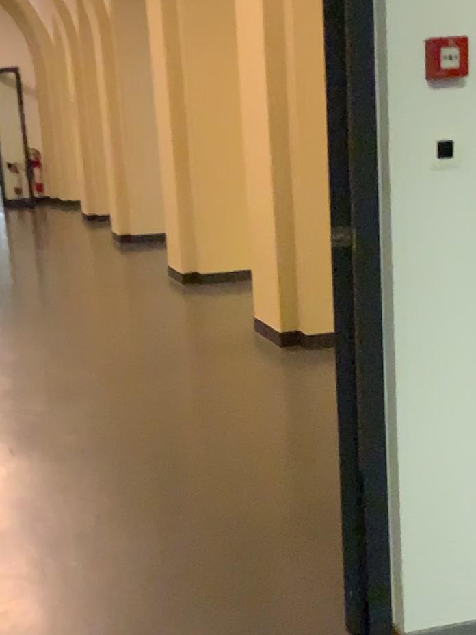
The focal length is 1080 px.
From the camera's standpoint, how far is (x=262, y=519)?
3796 millimetres

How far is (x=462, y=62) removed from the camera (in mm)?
2505

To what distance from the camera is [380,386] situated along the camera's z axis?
8.43ft

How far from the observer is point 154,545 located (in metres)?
3.64

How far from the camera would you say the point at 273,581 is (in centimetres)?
331

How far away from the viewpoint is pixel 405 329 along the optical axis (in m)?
2.58

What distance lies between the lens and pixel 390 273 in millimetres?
2543

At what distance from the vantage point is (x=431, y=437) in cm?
266

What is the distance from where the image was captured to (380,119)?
249cm

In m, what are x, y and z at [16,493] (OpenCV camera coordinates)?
(-0.86, 0.68, 4.18)
